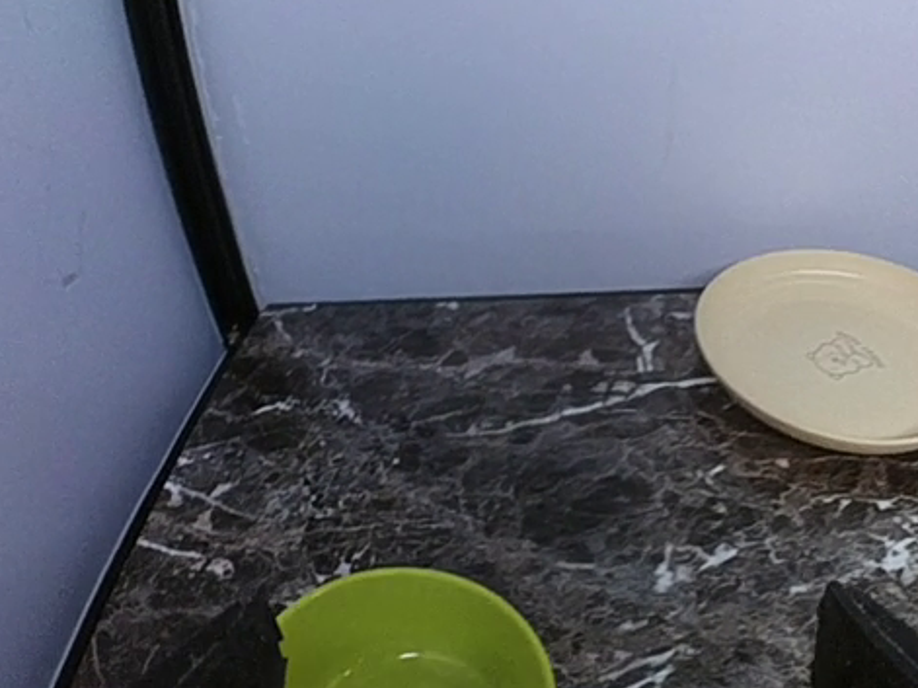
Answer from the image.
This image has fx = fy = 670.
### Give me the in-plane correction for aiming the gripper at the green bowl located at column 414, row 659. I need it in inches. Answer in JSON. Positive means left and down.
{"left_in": 2.0, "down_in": 5.8}

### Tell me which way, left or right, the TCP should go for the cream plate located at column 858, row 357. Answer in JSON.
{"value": "right"}

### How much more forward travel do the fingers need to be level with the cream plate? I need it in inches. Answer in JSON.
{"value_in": 11.0}

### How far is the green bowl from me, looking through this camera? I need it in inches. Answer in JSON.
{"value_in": 9.4}

